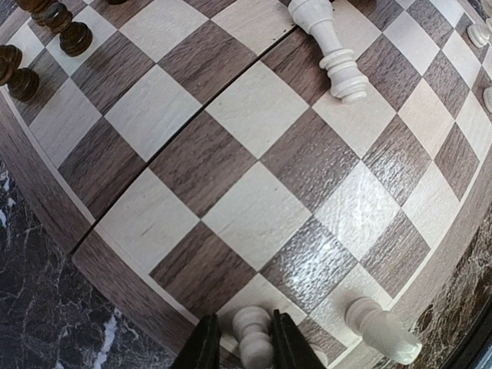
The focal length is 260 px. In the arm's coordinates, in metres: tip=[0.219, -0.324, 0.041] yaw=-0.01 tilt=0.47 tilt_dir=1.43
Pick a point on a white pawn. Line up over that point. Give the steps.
White pawn: at (251, 328)
Spot straight below the gripper: (245, 325)
Offset right in the picture ≈ 0.002 m
Offset up in the picture ≈ 0.002 m
Picture right, in the arm's axes = (cos(yaw), sin(yaw)) = (cos(-0.01), sin(-0.01)) = (1.000, -0.010)
Picture up, in the arm's axes = (-sin(yaw), cos(yaw)) = (0.010, 1.000)
Move = offset right × picture right + offset up × picture up = 0.002 × (1.000, -0.010) + 0.002 × (0.010, 1.000) = (0.002, 0.002) m
Target = tip + move = (0.219, -0.324) + (0.002, 0.002) = (0.221, -0.322) m
Length of the move = √(0.002² + 0.002²) = 0.003 m
Lined up already (within 0.02 m)? 0.003 < 0.02, so yes
